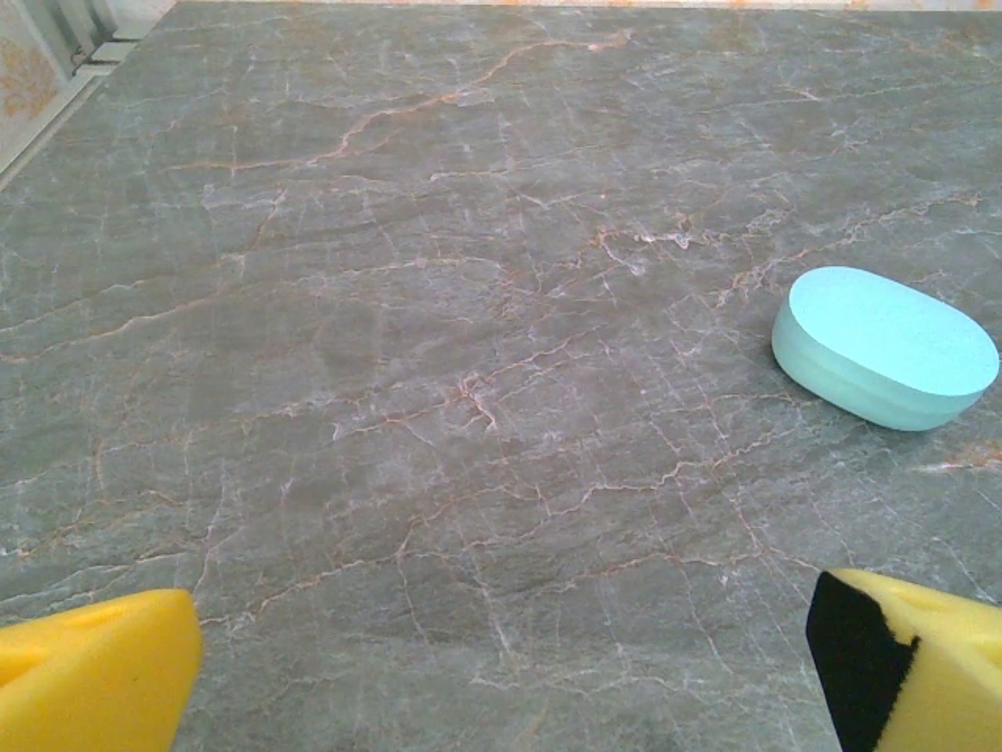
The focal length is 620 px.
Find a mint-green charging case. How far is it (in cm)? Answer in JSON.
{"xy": [865, 340], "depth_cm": 17.8}
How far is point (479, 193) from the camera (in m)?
0.26
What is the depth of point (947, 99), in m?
0.30
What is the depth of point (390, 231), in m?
0.25
